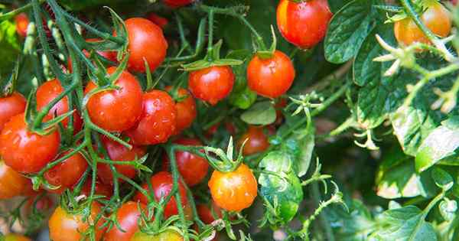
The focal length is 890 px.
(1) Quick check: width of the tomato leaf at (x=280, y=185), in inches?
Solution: 0.8 inches
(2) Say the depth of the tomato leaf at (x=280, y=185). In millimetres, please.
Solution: 461 millimetres
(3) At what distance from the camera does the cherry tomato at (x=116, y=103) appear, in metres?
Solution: 0.409 metres
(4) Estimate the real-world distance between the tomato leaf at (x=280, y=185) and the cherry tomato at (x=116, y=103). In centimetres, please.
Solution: 10.3 centimetres
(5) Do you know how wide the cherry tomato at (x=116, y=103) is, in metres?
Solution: 0.028 metres
